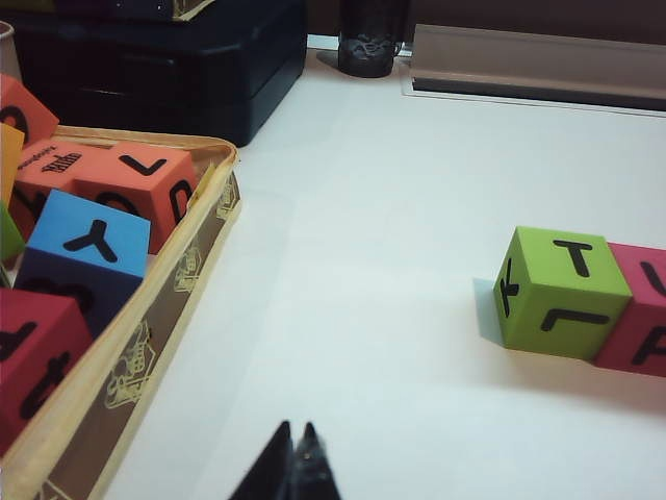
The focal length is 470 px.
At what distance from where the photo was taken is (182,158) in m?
0.307

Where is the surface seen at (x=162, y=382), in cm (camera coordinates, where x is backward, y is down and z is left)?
(-23.7, 6.6, 8.9)

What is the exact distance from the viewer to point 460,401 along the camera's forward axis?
239 millimetres

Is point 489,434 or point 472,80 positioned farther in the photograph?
point 472,80

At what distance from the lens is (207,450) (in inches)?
8.30

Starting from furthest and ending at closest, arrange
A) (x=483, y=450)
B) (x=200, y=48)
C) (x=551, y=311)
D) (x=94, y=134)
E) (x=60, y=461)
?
(x=200, y=48)
(x=94, y=134)
(x=551, y=311)
(x=483, y=450)
(x=60, y=461)

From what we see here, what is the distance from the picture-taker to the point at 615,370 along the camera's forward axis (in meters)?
0.260

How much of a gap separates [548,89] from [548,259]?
1.497 feet

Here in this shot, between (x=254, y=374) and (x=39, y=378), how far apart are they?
0.309 ft

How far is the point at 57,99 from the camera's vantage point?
1.352 ft

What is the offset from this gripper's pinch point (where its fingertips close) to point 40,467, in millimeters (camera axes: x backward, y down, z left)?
(-58, 32, 89)

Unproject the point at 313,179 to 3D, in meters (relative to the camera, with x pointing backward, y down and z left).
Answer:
(-0.403, -0.061, 0.024)

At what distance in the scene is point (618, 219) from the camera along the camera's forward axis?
383 millimetres

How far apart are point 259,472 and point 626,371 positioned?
248 mm

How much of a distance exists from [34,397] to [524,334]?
23.3cm

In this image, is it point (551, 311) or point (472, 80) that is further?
point (472, 80)

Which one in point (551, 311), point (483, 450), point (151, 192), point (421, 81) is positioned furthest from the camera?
point (421, 81)

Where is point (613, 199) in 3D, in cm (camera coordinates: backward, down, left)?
(-40.7, -4.4, -23.3)

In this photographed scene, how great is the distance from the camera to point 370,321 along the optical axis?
278mm

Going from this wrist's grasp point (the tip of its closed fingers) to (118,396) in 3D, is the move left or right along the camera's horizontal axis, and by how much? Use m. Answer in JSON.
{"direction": "left", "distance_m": 0.087}

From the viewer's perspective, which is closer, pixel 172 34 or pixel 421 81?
pixel 172 34

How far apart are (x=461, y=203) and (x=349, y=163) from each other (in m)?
0.109

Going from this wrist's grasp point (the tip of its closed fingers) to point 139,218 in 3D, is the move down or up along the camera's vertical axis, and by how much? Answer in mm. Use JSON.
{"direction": "up", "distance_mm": 56}

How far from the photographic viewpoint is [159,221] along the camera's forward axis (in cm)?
29.1

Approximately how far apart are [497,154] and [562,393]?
276 mm

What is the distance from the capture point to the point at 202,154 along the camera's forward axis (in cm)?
33.6

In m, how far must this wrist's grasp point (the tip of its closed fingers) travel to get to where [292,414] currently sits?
0.139
